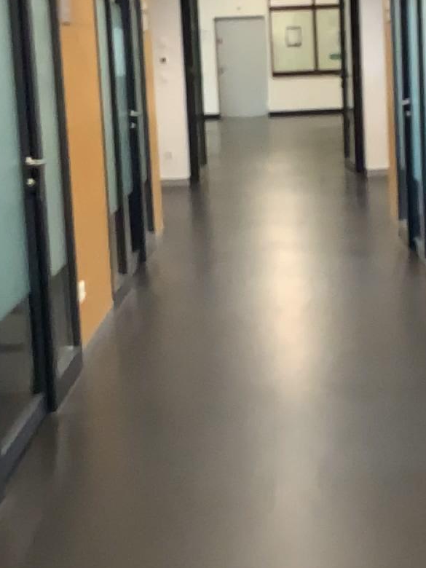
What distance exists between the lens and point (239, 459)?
163 inches

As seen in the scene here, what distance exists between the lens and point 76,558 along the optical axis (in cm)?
347

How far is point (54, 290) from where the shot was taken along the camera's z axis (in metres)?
5.06

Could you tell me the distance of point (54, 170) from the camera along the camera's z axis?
5.07m

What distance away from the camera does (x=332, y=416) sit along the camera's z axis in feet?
14.8

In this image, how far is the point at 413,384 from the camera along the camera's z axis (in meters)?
4.86

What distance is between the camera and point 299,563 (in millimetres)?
3309

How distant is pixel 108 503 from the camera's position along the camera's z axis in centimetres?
385

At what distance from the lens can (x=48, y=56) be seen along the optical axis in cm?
495
